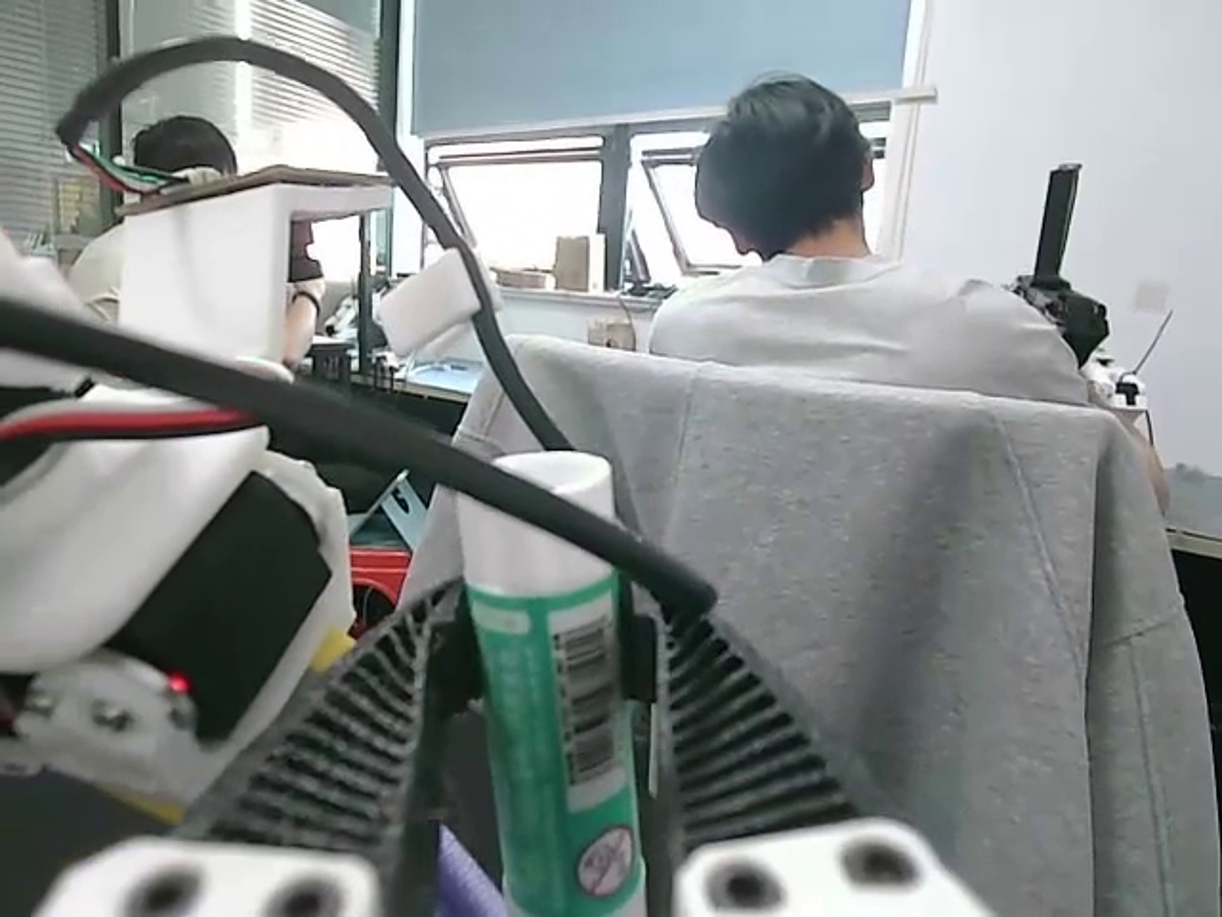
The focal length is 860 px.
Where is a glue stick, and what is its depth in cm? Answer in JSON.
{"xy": [558, 747], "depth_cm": 12.0}
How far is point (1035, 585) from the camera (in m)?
0.50
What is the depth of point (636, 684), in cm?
12.4
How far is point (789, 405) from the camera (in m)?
0.57
